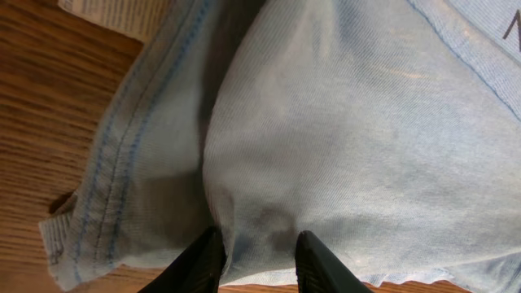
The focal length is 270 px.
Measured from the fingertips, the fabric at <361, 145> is 5 centimeters away.
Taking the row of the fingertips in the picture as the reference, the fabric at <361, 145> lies above it.
